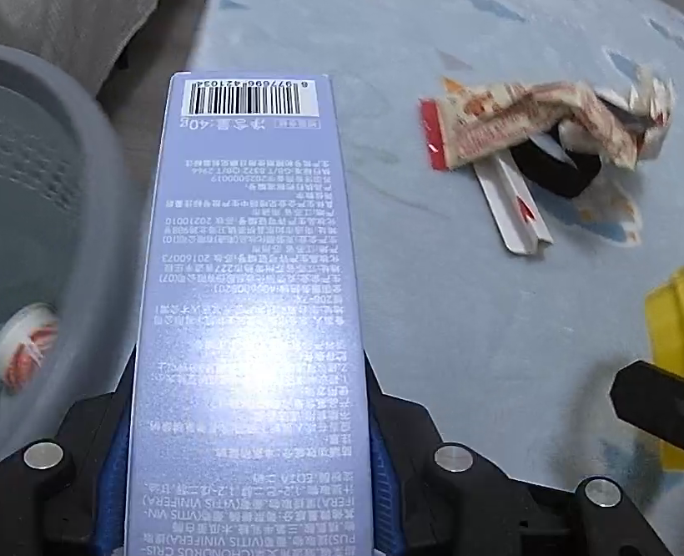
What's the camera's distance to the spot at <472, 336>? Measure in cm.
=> The camera is separated from the spot at <472, 336> by 19.4 centimeters.
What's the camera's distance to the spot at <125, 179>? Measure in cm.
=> The camera is separated from the spot at <125, 179> by 17.2 centimeters.
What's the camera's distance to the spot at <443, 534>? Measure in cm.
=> The camera is separated from the spot at <443, 534> by 7.1 centimeters.
